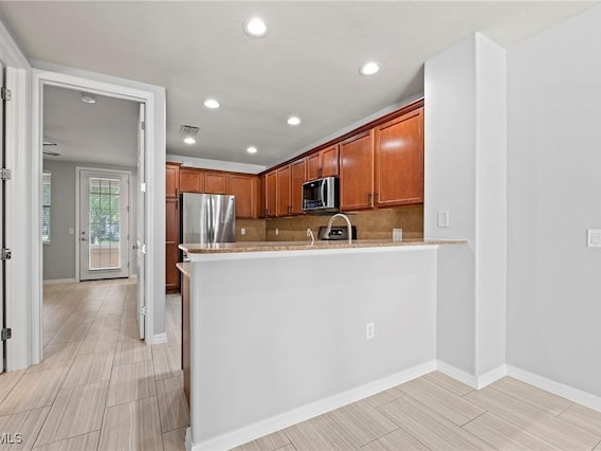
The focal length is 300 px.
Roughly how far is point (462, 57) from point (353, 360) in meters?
2.20

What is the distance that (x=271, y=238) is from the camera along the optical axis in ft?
20.1

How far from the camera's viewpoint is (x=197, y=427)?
140 centimetres

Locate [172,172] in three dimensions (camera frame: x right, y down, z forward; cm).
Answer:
(-207, -87, 482)

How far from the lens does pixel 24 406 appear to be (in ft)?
5.74

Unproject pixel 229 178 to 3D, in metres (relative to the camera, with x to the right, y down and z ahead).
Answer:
(-1.32, -0.87, 5.52)

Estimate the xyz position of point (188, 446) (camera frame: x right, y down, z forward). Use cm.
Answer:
(-54, 106, 143)

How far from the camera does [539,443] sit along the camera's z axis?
1.57 meters

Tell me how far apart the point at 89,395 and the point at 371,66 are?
10.3ft

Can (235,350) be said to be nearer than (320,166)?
Yes

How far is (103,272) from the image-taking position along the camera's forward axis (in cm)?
623

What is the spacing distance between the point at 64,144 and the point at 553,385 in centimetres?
652

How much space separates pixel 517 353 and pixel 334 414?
1.47 meters

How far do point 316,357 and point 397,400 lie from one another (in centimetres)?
62

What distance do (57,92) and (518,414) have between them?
4616mm

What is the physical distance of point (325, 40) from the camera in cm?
216

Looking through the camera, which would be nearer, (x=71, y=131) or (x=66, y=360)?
(x=66, y=360)

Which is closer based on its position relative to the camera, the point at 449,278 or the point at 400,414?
the point at 400,414

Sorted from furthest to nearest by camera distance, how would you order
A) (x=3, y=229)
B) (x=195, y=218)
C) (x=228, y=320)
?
(x=195, y=218), (x=3, y=229), (x=228, y=320)

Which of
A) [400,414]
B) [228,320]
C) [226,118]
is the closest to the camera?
[228,320]

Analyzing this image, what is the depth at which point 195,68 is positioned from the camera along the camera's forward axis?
8.21 feet

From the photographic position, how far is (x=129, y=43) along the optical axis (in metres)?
2.13

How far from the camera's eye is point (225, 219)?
5260 millimetres
